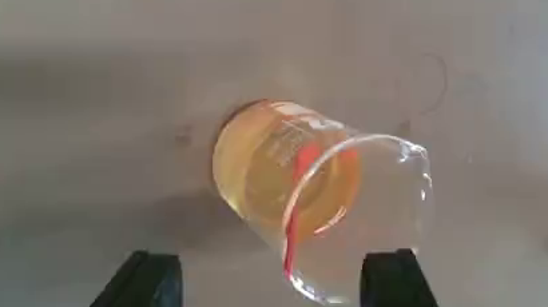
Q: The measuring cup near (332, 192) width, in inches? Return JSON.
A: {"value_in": 2.8}
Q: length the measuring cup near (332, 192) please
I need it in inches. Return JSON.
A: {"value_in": 4.4}
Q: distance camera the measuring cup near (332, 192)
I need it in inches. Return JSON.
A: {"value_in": 11.1}
